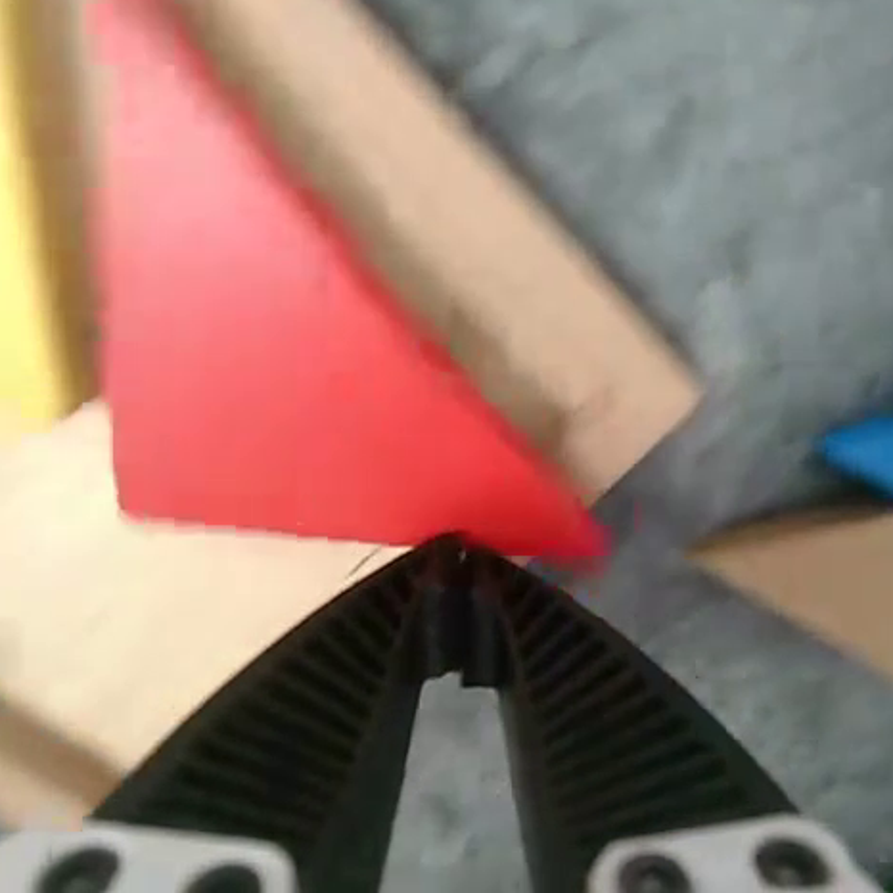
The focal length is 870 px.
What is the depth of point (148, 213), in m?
0.109
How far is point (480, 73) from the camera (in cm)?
11.2
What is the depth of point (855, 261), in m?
0.124
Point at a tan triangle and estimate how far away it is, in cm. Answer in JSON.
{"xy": [828, 570], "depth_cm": 13.2}
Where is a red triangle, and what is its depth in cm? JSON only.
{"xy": [265, 376], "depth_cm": 11.8}
